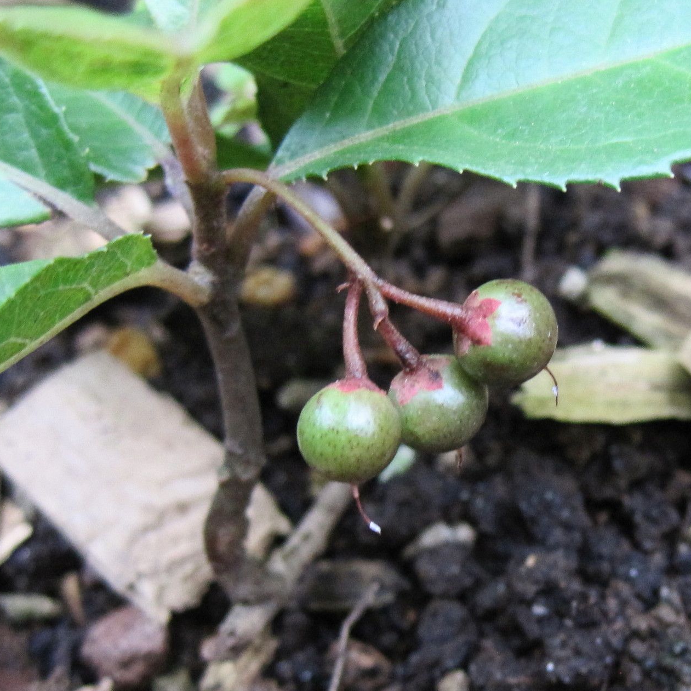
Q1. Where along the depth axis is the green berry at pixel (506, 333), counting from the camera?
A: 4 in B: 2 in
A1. A

